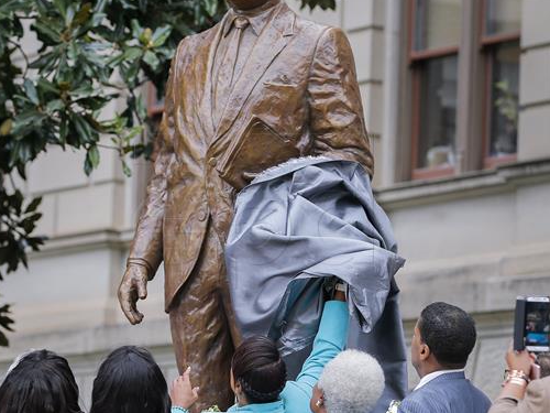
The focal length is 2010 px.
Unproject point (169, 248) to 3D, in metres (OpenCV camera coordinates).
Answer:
(-0.45, 0.18, 8.64)

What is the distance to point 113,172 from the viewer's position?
22.0m

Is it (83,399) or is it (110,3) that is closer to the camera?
(110,3)

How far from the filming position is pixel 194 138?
28.4 feet

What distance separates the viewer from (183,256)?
854 centimetres

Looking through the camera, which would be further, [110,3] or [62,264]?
[62,264]

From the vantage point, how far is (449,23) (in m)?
19.3

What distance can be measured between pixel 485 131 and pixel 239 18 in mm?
10146

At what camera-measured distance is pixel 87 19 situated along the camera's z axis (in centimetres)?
1351

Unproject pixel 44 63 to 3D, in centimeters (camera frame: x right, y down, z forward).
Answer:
(-155, -96, 1349)

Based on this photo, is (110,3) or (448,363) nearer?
(448,363)

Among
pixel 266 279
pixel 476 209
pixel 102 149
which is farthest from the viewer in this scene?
pixel 102 149

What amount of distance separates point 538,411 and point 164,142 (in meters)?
3.28

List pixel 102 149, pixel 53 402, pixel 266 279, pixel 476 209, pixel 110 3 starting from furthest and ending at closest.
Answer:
pixel 102 149
pixel 476 209
pixel 110 3
pixel 266 279
pixel 53 402

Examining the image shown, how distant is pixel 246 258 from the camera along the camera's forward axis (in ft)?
27.1

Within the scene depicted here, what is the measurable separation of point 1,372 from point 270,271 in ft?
44.8

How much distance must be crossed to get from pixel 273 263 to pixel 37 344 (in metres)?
13.7

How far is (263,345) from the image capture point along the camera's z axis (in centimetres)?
738

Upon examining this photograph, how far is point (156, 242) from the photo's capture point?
346 inches

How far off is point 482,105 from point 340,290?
1082 centimetres

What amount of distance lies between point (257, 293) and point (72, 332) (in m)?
13.3

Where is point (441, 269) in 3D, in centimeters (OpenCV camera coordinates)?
(149, 56, 1794)

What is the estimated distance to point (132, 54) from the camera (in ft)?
44.0
